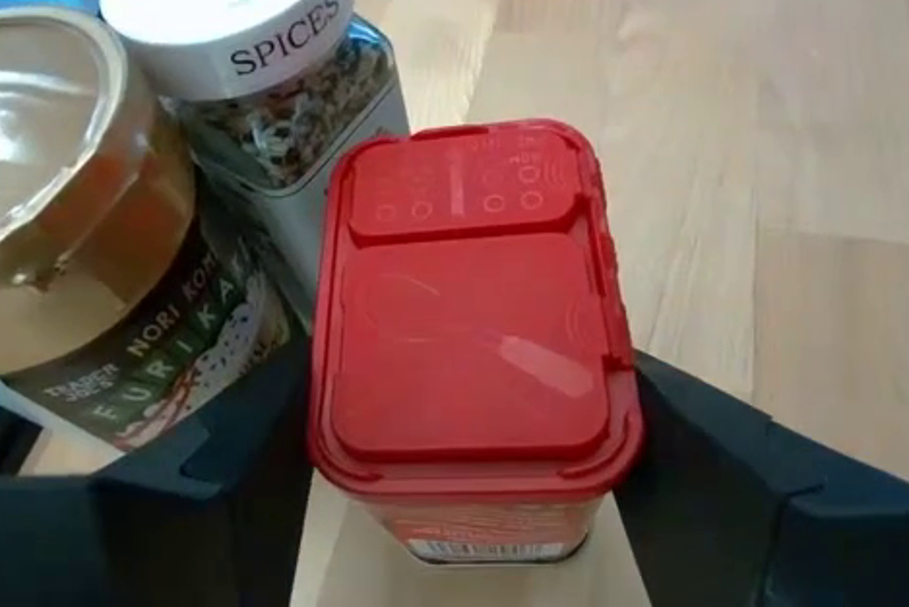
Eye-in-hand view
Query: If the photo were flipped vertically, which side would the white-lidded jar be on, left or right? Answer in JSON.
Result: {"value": "left"}
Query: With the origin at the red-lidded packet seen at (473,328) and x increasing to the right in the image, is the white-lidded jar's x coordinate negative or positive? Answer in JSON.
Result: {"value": "negative"}
